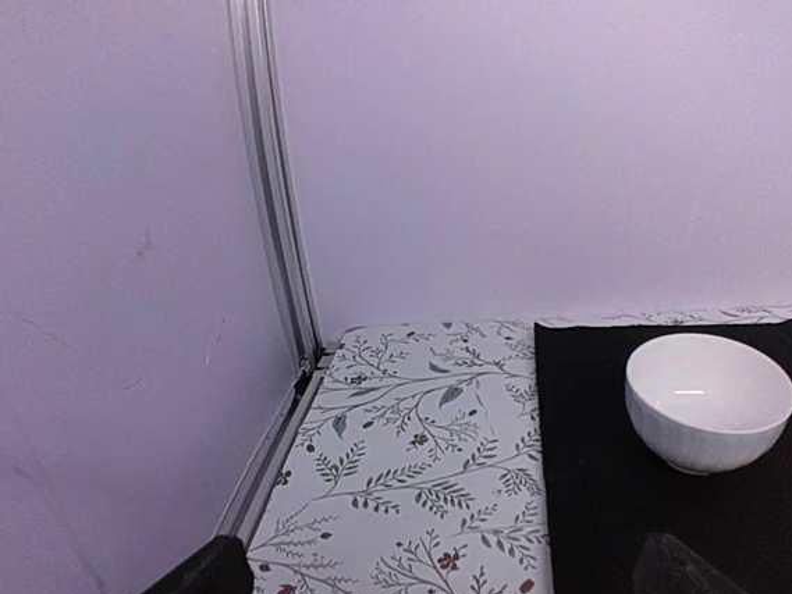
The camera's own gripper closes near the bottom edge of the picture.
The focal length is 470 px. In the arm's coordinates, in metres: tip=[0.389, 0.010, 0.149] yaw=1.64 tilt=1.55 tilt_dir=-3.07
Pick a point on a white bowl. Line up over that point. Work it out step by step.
White bowl: at (710, 402)
Spot straight below the gripper: below the picture
Offset right in the picture ≈ 0.190 m
Offset up in the picture ≈ 0.189 m
Picture right, in the arm's axes = (cos(yaw), sin(yaw)) = (cos(1.64), sin(1.64)) = (-0.069, 0.998)
Picture up, in the arm's axes = (-sin(yaw), cos(yaw)) = (-0.998, -0.069)
Move = offset right × picture right + offset up × picture up = 0.190 × (-0.069, 0.998) + 0.189 × (-0.998, -0.069) = (-0.202, 0.177) m
New position = tip + move = (0.389, 0.010) + (-0.202, 0.177) = (0.187, 0.187) m
Distance to move = √((-0.202)² + 0.177²) = 0.269 m
Lined up before moving (within 0.02 m)? 0.269 ≥ 0.02, so no
